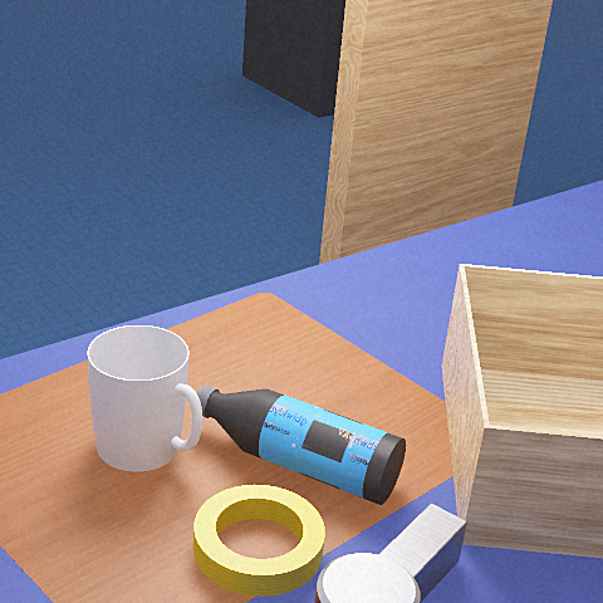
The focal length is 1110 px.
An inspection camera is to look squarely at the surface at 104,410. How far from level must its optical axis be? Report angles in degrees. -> About 3 degrees
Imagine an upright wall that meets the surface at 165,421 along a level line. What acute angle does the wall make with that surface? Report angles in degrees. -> About 4 degrees
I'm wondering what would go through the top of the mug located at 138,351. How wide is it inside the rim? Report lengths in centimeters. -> About 9.0 cm
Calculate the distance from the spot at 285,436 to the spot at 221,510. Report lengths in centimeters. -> About 9.8 cm
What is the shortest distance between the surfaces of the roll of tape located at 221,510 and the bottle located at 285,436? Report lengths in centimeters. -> About 3.4 cm
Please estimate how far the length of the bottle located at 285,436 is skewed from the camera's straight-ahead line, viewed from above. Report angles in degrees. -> About 66 degrees
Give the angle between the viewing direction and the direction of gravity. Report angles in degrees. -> About 59 degrees
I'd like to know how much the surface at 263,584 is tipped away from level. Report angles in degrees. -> About 90 degrees
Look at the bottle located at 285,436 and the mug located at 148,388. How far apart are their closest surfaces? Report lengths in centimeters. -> About 1.3 cm
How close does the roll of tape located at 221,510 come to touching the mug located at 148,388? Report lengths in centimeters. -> About 5.7 cm
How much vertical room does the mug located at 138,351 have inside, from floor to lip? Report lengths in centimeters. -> About 10.6 cm
